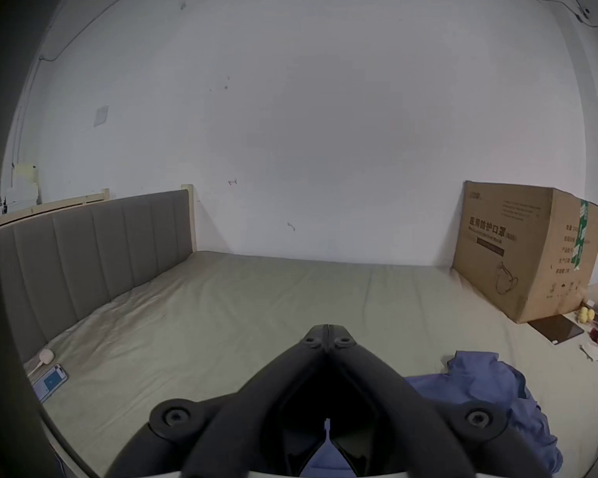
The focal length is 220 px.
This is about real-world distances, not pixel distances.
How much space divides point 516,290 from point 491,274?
0.581 feet

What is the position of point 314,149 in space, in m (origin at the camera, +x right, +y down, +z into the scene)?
(0.070, -0.443, 1.030)

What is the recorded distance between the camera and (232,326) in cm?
60.0

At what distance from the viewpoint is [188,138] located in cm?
111.7

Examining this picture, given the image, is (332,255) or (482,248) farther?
(332,255)

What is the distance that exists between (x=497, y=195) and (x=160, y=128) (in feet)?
6.156

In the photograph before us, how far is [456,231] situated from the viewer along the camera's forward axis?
1006mm

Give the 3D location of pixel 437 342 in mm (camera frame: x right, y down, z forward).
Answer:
(382, 301, 496)

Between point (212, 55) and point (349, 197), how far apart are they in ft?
3.942

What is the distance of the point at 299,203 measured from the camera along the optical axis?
1.114m

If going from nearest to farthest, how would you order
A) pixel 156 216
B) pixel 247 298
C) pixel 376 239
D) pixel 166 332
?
pixel 166 332, pixel 247 298, pixel 156 216, pixel 376 239

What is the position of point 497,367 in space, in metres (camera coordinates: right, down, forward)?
(0.473, 0.330, 0.328)

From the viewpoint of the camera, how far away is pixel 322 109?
0.969 m

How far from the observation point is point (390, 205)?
3.404 ft

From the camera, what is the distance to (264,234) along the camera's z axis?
118.7 cm

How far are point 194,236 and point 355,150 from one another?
1.025m

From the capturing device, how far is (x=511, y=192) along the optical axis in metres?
0.571

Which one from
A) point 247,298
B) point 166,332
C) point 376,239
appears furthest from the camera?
point 376,239

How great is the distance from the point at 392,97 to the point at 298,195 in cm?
70.7

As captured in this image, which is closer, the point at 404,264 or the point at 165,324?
the point at 165,324

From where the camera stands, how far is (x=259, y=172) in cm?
110.5

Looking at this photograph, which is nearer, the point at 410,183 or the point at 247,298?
the point at 247,298

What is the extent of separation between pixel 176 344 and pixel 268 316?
11.31 inches
